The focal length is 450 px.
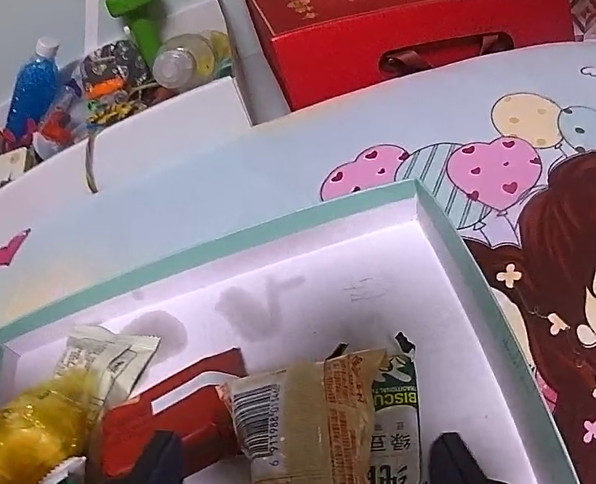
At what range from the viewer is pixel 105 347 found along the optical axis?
9.19 inches

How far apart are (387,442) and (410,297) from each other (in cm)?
8.7

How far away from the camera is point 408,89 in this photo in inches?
13.75

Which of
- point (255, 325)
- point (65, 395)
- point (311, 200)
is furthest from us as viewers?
point (311, 200)

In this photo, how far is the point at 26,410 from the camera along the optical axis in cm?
16.1

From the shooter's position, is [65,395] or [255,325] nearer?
[65,395]

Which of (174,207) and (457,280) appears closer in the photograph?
(457,280)

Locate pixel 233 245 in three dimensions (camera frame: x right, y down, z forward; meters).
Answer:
(-0.035, 0.001, 0.244)

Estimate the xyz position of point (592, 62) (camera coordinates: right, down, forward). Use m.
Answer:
(0.258, -0.173, 0.315)

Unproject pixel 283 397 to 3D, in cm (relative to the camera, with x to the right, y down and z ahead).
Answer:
(-0.5, 4.9, 13.7)

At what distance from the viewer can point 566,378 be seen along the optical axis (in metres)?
0.170

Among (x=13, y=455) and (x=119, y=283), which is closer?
(x=13, y=455)

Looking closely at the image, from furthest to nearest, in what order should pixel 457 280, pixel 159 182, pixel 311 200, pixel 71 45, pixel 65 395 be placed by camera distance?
pixel 71 45 → pixel 159 182 → pixel 311 200 → pixel 457 280 → pixel 65 395

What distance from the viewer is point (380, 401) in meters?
0.162

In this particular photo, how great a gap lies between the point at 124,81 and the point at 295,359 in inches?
18.13

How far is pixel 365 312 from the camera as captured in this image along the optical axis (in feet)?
0.724

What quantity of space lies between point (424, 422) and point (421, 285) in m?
0.073

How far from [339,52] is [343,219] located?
21.8cm

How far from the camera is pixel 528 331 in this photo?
0.626 feet

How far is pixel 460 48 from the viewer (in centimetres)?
40.0

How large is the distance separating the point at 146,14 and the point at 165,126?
27.8cm

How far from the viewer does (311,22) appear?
38.3cm

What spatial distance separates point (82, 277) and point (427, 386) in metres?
0.246
